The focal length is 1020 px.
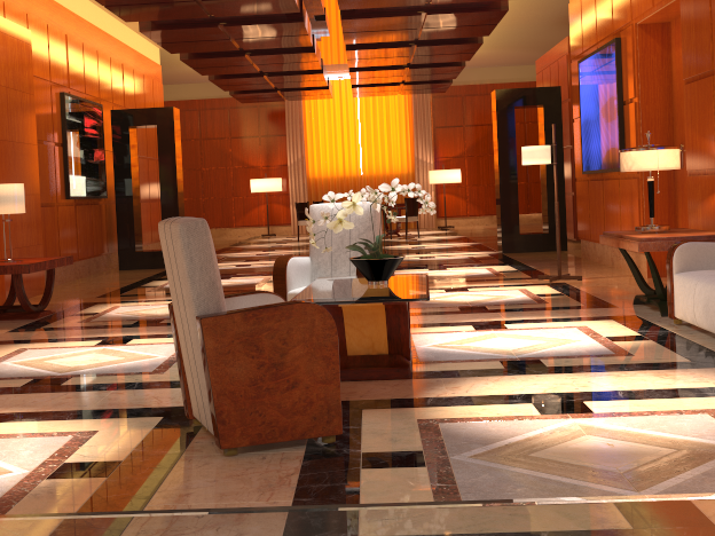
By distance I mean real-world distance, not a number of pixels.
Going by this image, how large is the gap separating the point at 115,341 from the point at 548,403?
12.7 ft

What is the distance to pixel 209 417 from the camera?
423 centimetres

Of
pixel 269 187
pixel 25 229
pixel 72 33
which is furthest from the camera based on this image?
pixel 269 187

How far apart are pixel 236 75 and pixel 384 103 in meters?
8.58

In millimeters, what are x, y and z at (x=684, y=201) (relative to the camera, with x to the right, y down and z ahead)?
(3301, -683, 10397)

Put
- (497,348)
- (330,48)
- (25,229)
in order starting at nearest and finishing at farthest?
(497,348)
(25,229)
(330,48)

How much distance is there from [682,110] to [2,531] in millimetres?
10209

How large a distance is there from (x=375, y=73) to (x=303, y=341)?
51.4ft

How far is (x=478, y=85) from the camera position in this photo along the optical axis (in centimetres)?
2683

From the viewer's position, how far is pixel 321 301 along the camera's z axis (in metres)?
5.14

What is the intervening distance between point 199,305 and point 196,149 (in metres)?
23.5

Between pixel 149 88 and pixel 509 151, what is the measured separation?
7497 millimetres

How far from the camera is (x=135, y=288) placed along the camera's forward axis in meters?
12.3

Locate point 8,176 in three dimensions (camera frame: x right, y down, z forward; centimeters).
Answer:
(-384, -100, 1099)

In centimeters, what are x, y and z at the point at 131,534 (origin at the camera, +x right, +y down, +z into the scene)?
(-20, 23, 89)

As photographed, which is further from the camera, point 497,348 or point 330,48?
point 330,48

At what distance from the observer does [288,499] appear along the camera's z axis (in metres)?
3.49

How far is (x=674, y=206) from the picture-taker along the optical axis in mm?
10676

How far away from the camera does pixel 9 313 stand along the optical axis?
31.3ft

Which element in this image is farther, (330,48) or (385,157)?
(385,157)

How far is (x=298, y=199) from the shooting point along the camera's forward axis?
26.9 m

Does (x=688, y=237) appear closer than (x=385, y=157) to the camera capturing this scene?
Yes

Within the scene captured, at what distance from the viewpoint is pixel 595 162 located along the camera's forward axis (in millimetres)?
12402
